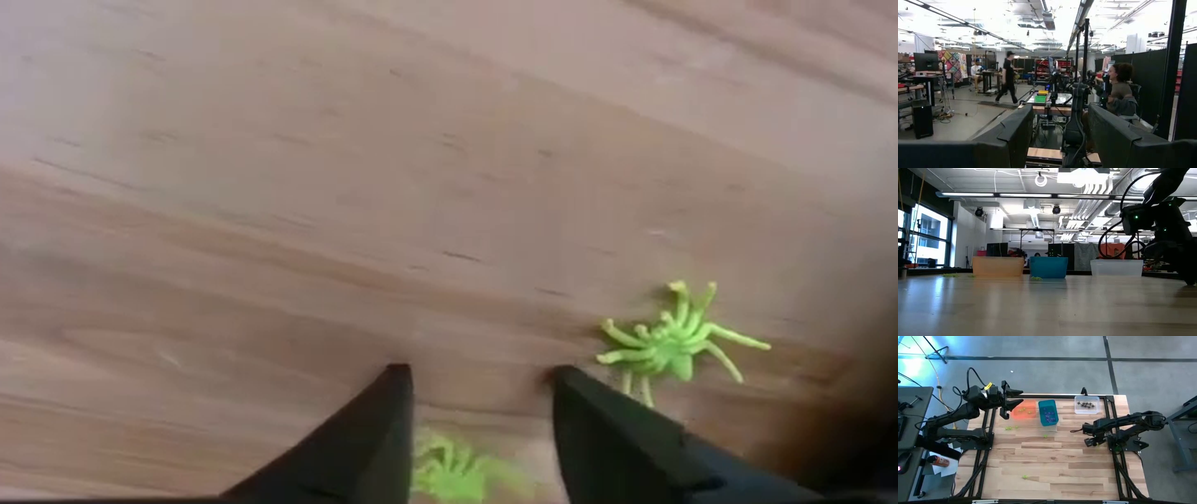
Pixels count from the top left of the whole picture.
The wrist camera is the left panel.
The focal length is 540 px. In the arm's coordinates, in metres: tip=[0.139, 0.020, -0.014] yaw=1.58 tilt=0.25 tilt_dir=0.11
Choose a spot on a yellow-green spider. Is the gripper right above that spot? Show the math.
Yellow-green spider: pixel (456, 477)
Going straight down, the gripper lands at: (490, 385)
Offset right in the image ~ -0.006 m
Offset up in the image ~ -0.029 m
Image right, in the arm's axes = (cos(yaw), sin(yaw)) = (cos(1.58), sin(1.58)) = (-0.009, 1.000)
Image up, in the arm's axes = (-sin(yaw), cos(yaw)) = (-1.000, -0.009)
Move = offset right * image right + offset up * image up = -0.006 * (-0.009, 1.000) + (-0.029) * (-1.000, -0.009) = (0.029, -0.006) m
Goal = tip + move = (0.139, 0.020) + (0.029, -0.006) = (0.168, 0.014) m
Distance to move = sqrt(0.029**2 + (-0.006)**2) = 0.030 m
Lined up (within 0.02 m)? 0.030 >= 0.02, so no
